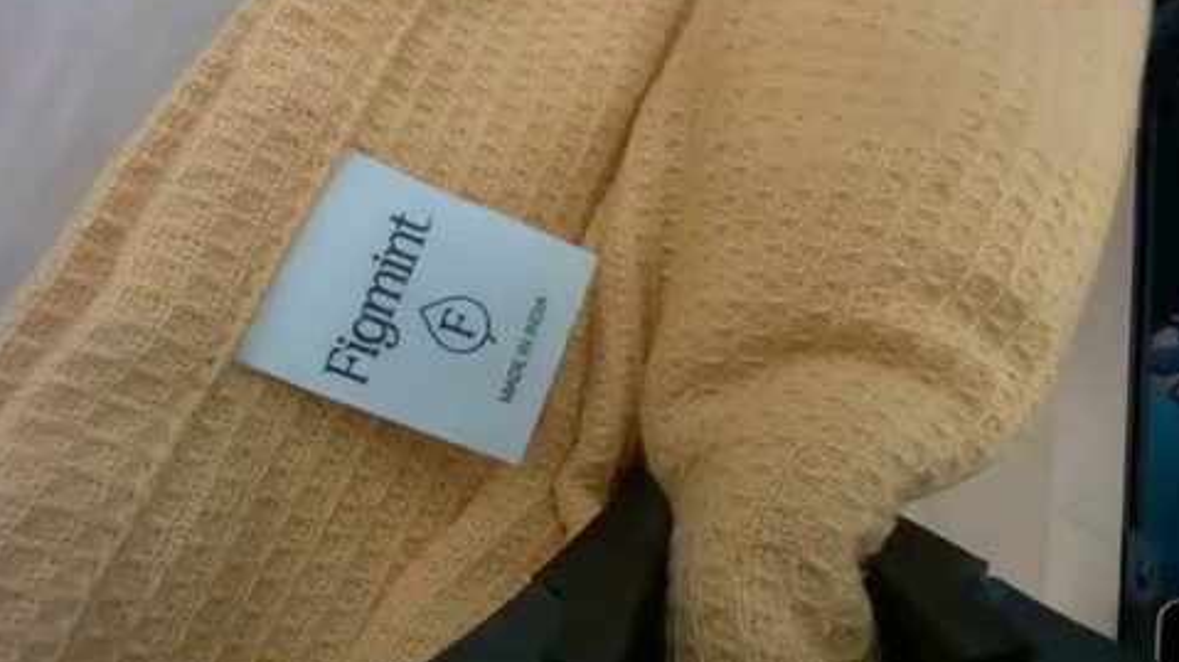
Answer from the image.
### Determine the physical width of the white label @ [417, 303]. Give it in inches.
1.4 inches.

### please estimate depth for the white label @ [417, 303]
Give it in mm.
99 millimeters.

